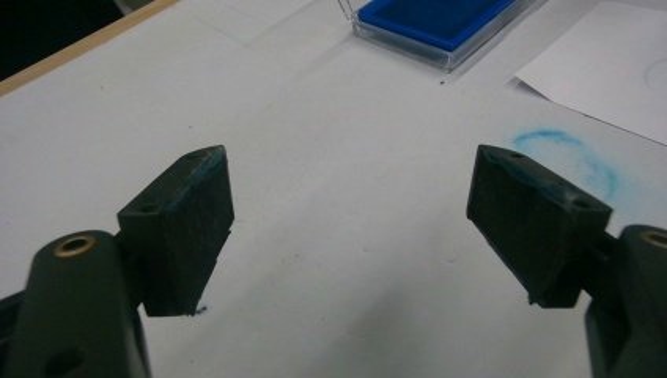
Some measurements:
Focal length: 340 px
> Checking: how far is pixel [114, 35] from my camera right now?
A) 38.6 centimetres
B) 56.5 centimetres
A
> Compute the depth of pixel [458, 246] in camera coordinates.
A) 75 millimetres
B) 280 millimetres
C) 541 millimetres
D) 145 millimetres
D
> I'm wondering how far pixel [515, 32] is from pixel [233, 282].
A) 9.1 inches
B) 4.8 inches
A
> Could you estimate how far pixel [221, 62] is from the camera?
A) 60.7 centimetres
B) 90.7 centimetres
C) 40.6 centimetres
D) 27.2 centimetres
D
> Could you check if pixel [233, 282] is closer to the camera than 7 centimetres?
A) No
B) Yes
A
